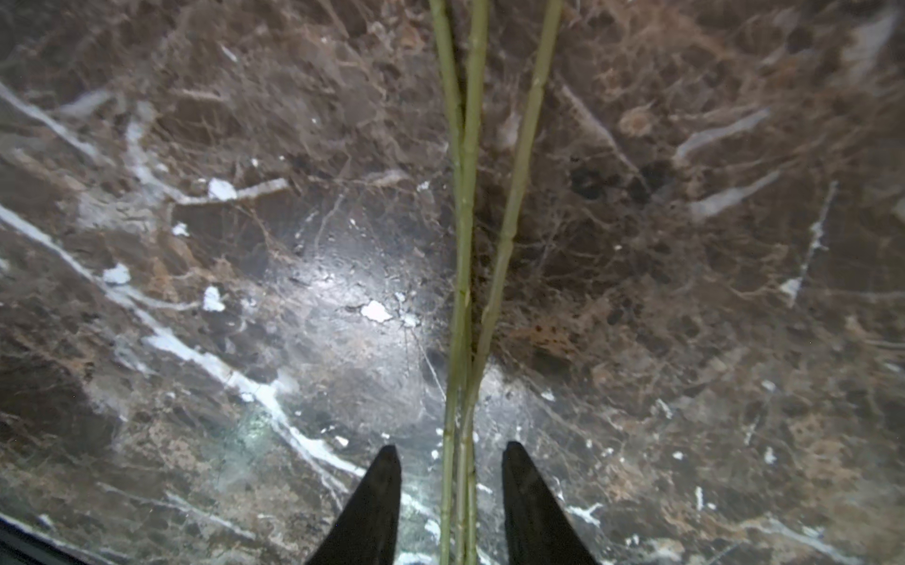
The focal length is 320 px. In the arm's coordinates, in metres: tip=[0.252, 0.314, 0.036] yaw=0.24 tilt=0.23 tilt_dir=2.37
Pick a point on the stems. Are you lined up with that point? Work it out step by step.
Stems: at (465, 196)
Going straight down, the gripper lands at: (461, 406)
Offset right in the picture ≈ 0.001 m
Offset up in the picture ≈ 0.071 m
Picture right, in the arm's axes = (cos(yaw), sin(yaw)) = (cos(0.24), sin(0.24)) = (0.971, 0.238)
Picture up, in the arm's axes = (-sin(yaw), cos(yaw)) = (-0.238, 0.971)
Move = offset right × picture right + offset up × picture up = 0.001 × (0.971, 0.238) + 0.071 × (-0.238, 0.971) = (-0.016, 0.069) m
Goal = tip + move = (0.252, 0.314) + (-0.016, 0.069) = (0.236, 0.383) m
Length of the move = √((-0.016)² + 0.069²) = 0.071 m
Lined up (within 0.02 m)? 0.071 ≥ 0.02, so no
